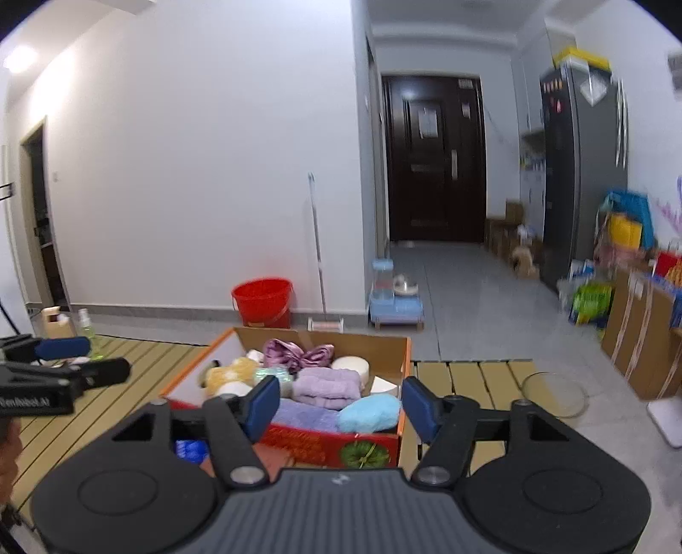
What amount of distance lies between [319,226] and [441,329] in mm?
883

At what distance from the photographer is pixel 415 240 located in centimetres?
384.1

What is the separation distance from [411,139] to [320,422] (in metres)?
3.747

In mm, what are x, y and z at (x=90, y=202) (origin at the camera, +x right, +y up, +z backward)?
(-2017, 839, -1834)

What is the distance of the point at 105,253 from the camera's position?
1.990 m

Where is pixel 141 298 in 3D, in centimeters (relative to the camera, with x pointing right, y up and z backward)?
(-154.3, 6.6, -208.5)

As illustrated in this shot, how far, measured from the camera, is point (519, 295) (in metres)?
2.114

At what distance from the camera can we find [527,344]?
1499mm

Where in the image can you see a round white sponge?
(349,367)

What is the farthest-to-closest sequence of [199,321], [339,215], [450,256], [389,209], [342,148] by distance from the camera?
1. [389,209]
2. [450,256]
3. [199,321]
4. [339,215]
5. [342,148]

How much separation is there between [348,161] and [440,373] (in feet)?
4.148

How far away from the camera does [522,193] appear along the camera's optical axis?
3.170m

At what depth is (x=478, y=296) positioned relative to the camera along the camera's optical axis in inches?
84.62

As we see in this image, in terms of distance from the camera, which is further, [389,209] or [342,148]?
[389,209]

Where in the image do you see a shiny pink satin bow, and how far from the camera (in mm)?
(299, 353), 535 mm

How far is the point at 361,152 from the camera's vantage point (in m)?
1.481

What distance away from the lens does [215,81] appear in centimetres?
136.5

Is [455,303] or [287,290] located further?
[455,303]

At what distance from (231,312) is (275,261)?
0.484 metres

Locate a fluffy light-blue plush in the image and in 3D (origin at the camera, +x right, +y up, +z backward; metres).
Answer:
[370, 412], at (0.033, -0.126, -0.366)

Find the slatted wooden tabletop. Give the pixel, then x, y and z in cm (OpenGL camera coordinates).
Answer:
[117,410], at (-40.3, -18.4, -44.0)
